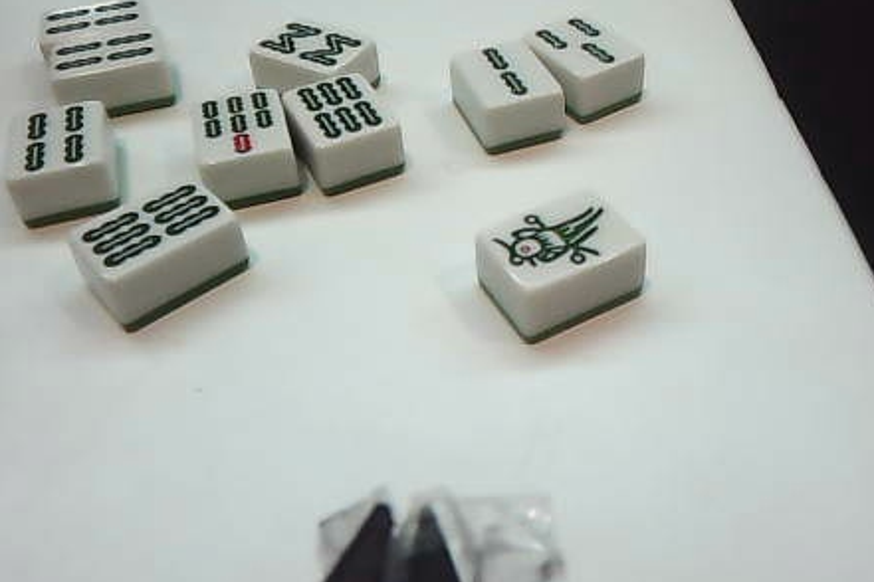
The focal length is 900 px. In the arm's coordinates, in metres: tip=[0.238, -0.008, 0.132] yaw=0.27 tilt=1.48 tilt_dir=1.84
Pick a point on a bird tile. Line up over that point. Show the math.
Bird tile: at (561, 266)
Spot straight below the gripper: below the image
Error right in the image ≈ 0.024 m
Error up in the image ≈ 0.145 m
Image right, in the arm's axes = (cos(yaw), sin(yaw)) = (cos(0.27), sin(0.27)) = (0.964, 0.267)
Image up, in the arm's axes = (-sin(yaw), cos(yaw)) = (-0.267, 0.964)
Move = error right × image right + error up × image up = 0.024 × (0.964, 0.267) + 0.145 × (-0.267, 0.964) = (-0.016, 0.146) m
Goal = tip + move = (0.238, -0.008) + (-0.016, 0.146) = (0.222, 0.138) m
Distance to move = √((-0.016)² + 0.146²) = 0.147 m
Already lined up (within 0.02 m)? 0.147 ≥ 0.02, so no
